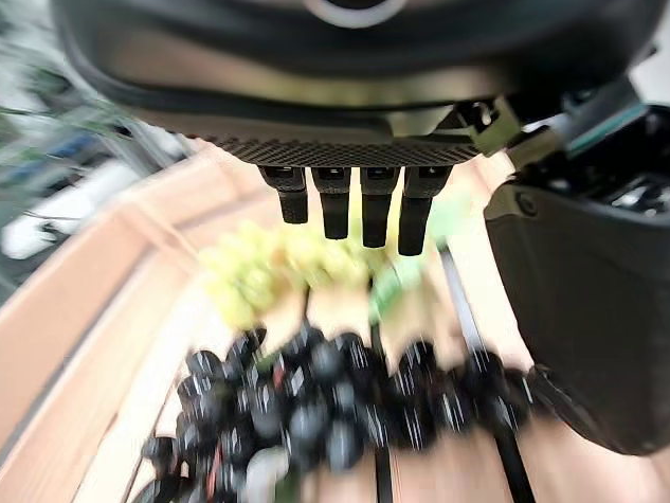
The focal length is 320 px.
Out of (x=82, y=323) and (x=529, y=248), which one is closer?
(x=529, y=248)

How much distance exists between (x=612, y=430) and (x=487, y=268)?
15.7 cm

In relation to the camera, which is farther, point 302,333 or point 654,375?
point 302,333

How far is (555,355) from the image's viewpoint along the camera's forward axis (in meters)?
0.081

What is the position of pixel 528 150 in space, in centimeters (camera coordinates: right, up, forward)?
(3.9, 2.0, 6.3)

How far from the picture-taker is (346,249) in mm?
268

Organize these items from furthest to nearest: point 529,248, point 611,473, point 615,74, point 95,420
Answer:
point 95,420
point 611,473
point 529,248
point 615,74

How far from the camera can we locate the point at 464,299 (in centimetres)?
21.2

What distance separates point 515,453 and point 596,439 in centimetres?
7.1

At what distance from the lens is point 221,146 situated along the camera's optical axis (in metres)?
0.075

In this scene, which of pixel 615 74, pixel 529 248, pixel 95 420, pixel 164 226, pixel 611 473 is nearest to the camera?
pixel 615 74

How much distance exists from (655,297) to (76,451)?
0.347 m

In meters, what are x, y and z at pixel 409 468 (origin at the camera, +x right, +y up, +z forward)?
(0.036, -0.105, 0.150)

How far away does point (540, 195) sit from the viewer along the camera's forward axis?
6.2cm

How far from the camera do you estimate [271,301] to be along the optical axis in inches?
11.54

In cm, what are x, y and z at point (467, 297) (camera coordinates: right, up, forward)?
(9.0, -3.1, 21.3)

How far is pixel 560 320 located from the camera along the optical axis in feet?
0.241

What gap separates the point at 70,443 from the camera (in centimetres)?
25.0

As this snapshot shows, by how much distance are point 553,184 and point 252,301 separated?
0.266 metres

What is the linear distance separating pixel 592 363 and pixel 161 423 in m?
0.270

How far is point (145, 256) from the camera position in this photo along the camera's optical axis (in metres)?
0.409

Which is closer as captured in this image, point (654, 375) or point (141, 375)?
point (654, 375)

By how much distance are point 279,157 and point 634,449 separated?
11.5 centimetres
